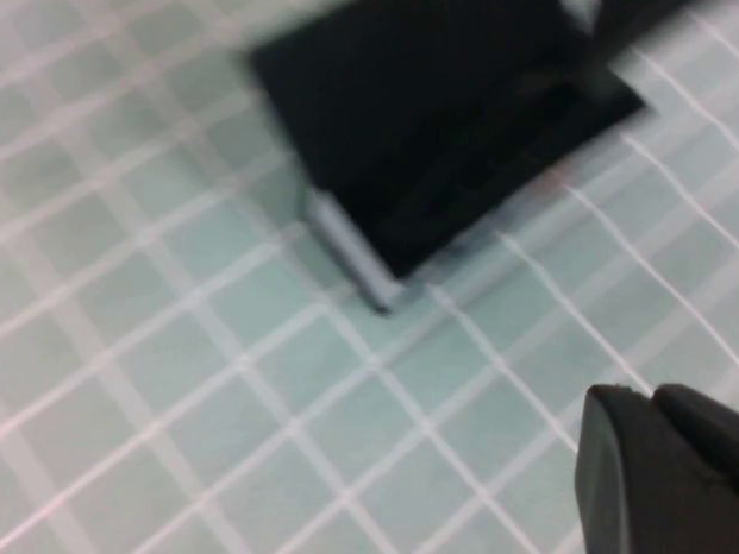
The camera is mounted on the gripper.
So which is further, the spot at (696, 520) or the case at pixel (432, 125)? That would be the case at pixel (432, 125).
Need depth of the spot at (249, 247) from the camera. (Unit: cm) Close to 35.0cm.
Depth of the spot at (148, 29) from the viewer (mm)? I'd say 390mm.
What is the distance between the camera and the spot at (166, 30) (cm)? Around 39.1cm.
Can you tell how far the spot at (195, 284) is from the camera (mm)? 340mm or so.
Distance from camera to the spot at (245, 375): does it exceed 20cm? Yes
